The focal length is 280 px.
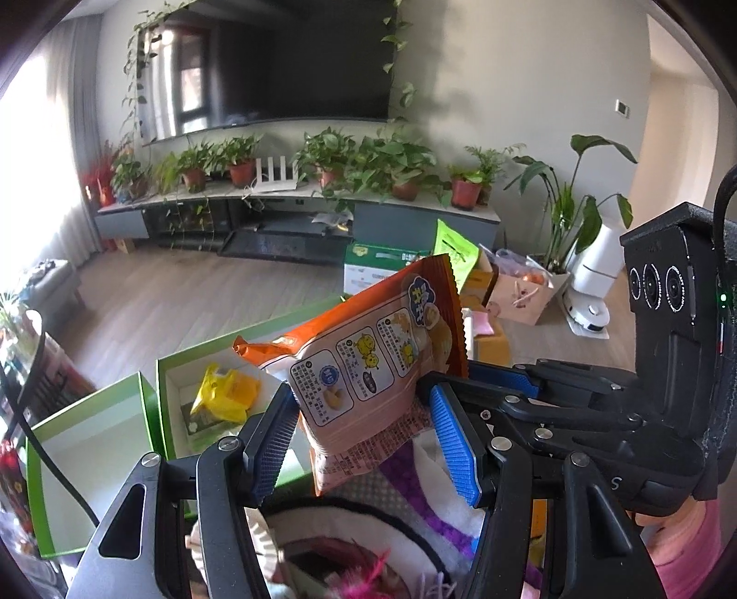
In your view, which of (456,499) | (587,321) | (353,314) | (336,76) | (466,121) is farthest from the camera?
(587,321)

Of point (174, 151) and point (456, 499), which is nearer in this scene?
point (456, 499)

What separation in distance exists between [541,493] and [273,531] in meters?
0.269

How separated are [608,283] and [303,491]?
1.760 metres

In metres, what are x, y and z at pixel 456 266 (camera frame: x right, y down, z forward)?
(0.197, -0.106, 0.595)

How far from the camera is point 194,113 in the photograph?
108.6 centimetres

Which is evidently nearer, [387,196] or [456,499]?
[456,499]

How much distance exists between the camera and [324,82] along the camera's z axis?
97.6 cm

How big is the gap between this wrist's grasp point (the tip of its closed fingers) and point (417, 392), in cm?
2.4

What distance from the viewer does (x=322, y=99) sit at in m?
1.044

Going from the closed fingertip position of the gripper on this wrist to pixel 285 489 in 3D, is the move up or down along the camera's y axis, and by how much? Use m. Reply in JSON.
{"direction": "down", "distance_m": 0.125}

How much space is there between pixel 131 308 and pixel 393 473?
63.68 inches

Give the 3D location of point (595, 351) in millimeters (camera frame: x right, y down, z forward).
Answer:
(1221, 194, 1141)

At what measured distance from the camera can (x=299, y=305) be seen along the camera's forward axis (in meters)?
1.265

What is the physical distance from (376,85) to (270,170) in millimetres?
679

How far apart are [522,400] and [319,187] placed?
4.439 ft

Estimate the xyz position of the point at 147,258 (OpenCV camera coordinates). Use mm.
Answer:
(-1529, -396, 1523)

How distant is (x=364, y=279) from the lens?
117.1 centimetres

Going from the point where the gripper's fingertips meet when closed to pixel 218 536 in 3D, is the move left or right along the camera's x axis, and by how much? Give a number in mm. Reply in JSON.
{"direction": "left", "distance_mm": 32}

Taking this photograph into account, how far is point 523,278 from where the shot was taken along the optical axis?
1118mm

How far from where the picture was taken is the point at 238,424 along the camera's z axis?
0.939ft

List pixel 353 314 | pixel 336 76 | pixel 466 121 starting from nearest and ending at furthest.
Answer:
1. pixel 353 314
2. pixel 336 76
3. pixel 466 121

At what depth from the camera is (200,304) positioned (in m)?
1.228

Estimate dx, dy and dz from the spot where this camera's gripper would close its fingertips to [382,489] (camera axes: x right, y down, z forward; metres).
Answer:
(0.018, 0.154, 0.135)

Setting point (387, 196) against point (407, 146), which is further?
point (387, 196)

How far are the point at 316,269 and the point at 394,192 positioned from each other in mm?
577

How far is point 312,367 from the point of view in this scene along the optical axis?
106 mm
